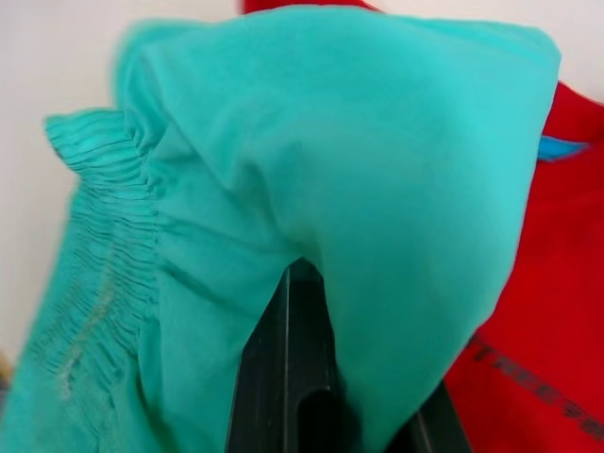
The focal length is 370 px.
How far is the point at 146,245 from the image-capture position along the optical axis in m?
0.112

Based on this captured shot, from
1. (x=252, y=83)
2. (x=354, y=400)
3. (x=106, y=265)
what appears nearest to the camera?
(x=354, y=400)

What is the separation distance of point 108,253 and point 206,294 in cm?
4.1

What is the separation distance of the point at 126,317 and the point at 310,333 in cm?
7.7

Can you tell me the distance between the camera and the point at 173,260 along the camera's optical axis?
0.107 m

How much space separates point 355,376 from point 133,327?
0.263ft

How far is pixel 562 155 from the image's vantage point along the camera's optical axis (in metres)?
0.151

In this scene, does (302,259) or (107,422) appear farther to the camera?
(107,422)

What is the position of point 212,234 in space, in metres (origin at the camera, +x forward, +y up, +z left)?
(0.102, -0.003, 0.025)

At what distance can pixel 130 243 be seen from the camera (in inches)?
4.50

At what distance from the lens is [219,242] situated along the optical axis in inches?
3.97

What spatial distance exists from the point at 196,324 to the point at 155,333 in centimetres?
1.8

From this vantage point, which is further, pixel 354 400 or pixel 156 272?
pixel 156 272

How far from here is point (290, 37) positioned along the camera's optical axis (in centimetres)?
8.5

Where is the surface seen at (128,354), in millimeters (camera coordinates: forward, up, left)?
(113, -41, 54)

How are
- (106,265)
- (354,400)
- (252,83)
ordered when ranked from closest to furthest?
(354,400), (252,83), (106,265)

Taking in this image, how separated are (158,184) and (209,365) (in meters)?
0.053

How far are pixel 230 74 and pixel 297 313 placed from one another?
60mm

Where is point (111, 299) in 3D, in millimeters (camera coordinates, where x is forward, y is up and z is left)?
(118, -25, 61)

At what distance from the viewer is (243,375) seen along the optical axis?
0.200ft

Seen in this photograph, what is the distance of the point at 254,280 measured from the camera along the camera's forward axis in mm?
95

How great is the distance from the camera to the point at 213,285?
0.330ft
